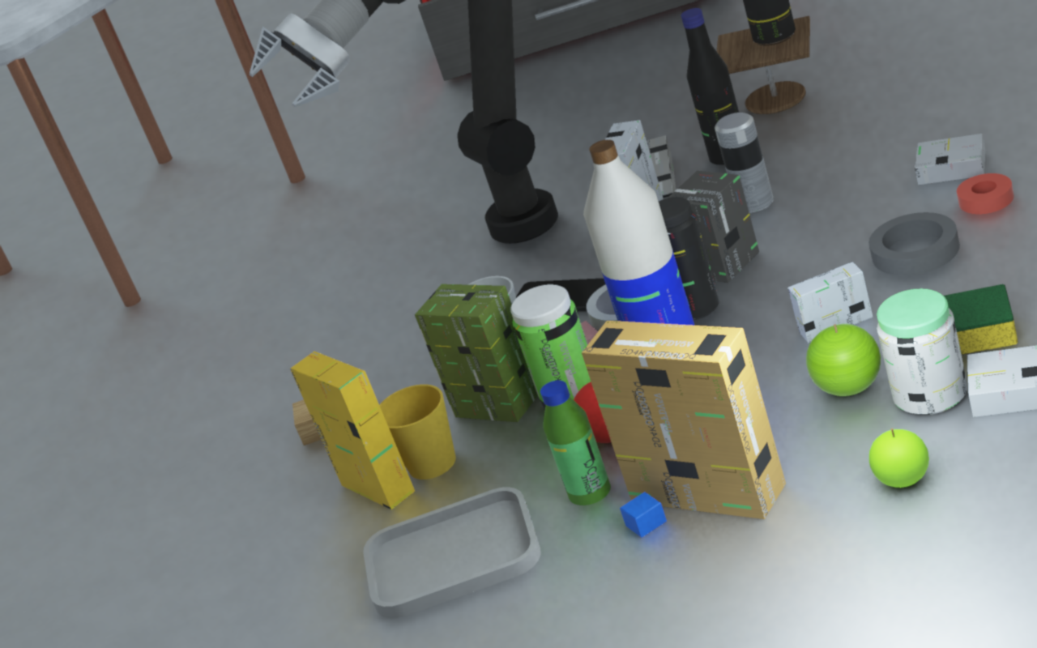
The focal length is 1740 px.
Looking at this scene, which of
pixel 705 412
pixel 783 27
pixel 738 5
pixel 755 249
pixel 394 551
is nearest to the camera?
pixel 705 412

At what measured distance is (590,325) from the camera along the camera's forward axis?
7.211ft

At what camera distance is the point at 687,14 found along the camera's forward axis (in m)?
2.451

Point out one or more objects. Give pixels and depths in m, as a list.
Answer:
- bottle (707, 82): 2.474 m

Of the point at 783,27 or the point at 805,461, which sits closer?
the point at 805,461

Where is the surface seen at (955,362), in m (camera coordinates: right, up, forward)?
(0.474, -0.042, 1.883)

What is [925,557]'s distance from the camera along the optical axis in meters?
1.722

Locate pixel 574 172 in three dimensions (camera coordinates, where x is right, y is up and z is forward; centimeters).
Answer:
(8.7, 23.4, 266.9)

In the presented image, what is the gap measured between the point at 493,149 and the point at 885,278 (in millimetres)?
599

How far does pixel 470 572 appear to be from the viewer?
1.914 metres

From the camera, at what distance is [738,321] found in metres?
2.180

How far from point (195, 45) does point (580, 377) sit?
191.2cm

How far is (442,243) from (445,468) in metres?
0.588

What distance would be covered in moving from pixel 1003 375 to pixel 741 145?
1.943ft

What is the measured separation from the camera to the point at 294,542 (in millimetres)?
2067

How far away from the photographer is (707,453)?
1.827m

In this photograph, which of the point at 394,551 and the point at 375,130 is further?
the point at 375,130

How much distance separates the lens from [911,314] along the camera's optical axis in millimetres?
1867
